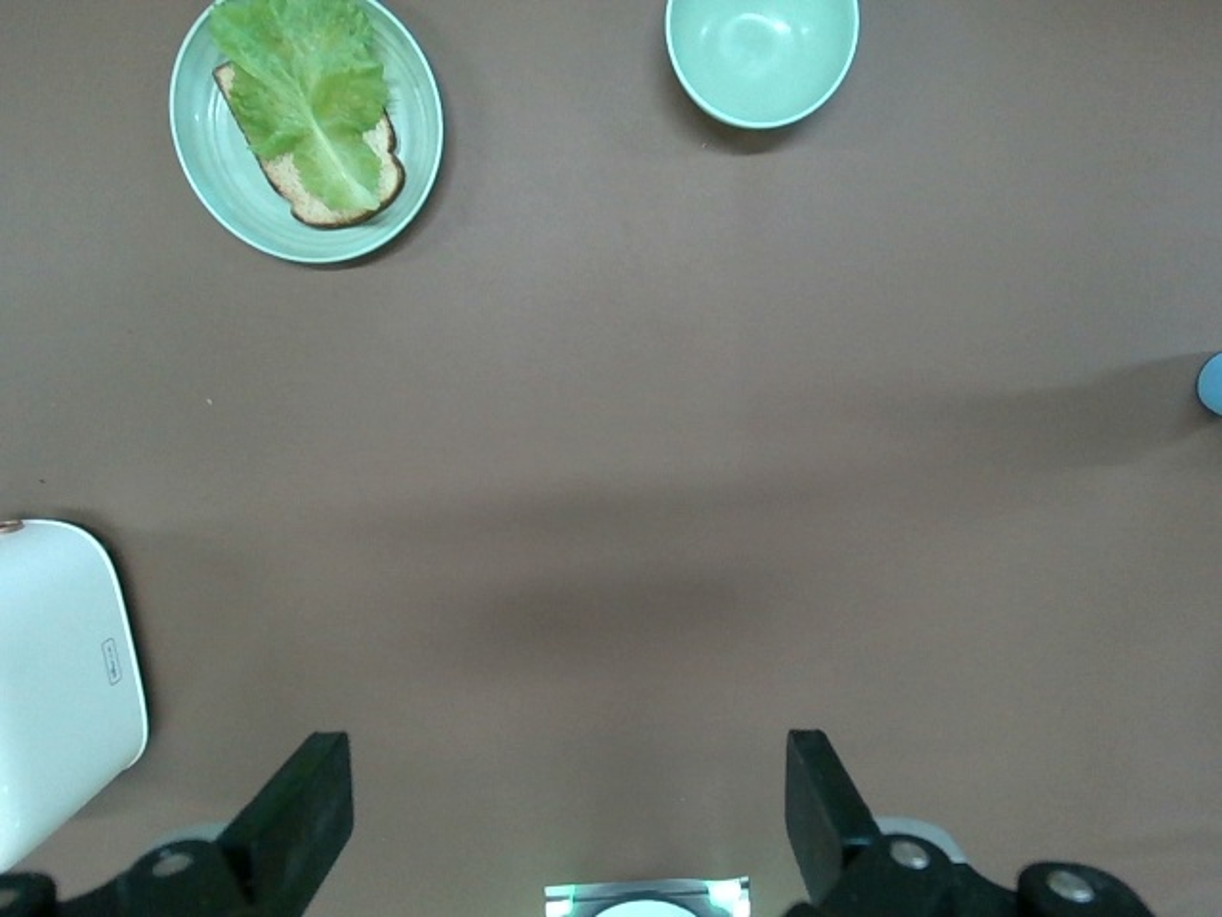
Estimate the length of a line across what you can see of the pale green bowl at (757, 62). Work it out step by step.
Actual size ≈ 12.3 cm
Edges: (674, 64), (848, 64)
Apparent size = 848 - 674 = 174 px
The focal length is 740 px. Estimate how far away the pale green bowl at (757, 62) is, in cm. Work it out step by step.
Depth = focal length × actual size / apparent size = 740 × 12.3 / 174 = 52.3 cm
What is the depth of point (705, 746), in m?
0.672
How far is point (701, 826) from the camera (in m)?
0.689
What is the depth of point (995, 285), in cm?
59.6
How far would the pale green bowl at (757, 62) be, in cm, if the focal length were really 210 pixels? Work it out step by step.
Depth = focal length × actual size / apparent size = 210 × 12.3 / 174 = 14.8 cm
